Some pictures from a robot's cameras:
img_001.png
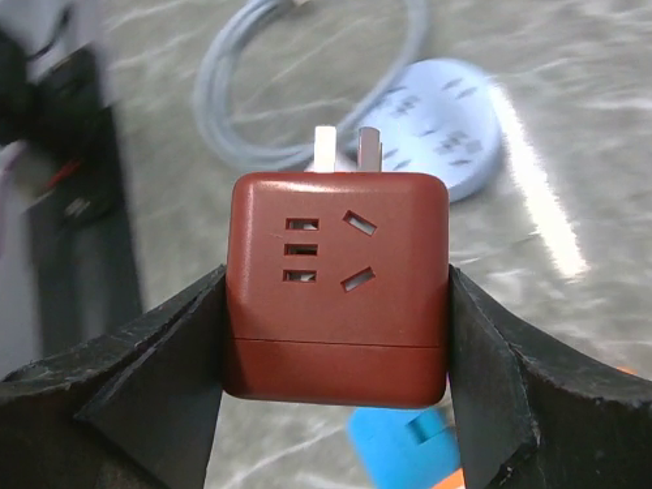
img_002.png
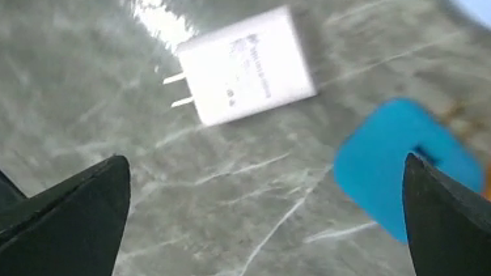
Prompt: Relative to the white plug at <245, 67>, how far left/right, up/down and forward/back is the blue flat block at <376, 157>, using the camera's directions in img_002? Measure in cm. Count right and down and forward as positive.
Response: [6.4, 4.4, 0.8]

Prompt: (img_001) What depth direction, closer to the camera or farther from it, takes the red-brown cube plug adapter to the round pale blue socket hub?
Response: farther

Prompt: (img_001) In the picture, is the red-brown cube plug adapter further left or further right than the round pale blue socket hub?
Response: left

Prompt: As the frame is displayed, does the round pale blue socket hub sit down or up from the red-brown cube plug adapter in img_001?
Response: up

